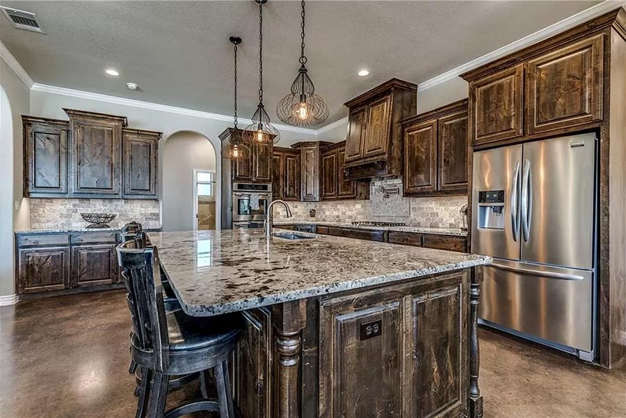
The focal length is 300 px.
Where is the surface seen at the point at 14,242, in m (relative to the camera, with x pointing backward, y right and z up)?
(-3.79, -3.75, -0.42)

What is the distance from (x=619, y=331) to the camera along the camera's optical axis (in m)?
2.30

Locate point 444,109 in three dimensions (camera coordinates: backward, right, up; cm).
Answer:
(-357, 155, 118)

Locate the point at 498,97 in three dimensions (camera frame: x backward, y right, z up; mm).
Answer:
(-2842, 1750, 1054)

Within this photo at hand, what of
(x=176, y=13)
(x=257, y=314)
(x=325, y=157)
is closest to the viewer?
(x=257, y=314)

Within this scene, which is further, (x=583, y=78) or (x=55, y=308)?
(x=55, y=308)

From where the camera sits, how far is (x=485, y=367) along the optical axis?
226 centimetres

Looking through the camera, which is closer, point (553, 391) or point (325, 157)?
point (553, 391)

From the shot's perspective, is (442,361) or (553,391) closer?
(442,361)

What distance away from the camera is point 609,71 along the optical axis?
220cm

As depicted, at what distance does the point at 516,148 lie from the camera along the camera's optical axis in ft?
8.82

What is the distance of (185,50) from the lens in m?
3.35

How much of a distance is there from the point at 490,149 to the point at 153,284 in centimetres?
306

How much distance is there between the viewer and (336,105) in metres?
5.19

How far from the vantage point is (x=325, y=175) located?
5977 millimetres

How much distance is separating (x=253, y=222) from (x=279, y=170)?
1.22 m

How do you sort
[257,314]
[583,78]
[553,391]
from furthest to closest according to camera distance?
[583,78]
[553,391]
[257,314]

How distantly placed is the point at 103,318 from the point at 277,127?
4502 mm

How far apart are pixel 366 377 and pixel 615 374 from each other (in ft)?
7.21

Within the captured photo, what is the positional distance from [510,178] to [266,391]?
2.68 meters

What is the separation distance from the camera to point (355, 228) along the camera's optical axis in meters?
4.48

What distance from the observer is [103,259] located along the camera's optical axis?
4.34 metres

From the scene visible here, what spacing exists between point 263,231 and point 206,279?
230 centimetres
